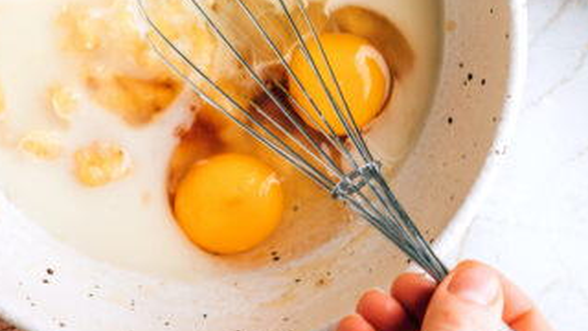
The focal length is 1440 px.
sensor-to-whisk wires distance: 21.9 in
d(the raw egg near (x=228, y=203), the whisk wires near (x=265, y=54)): 2.4 in
depth reading for the spot at (x=129, y=10): 21.5 in
the raw egg near (x=228, y=203) camera depth: 21.0 in
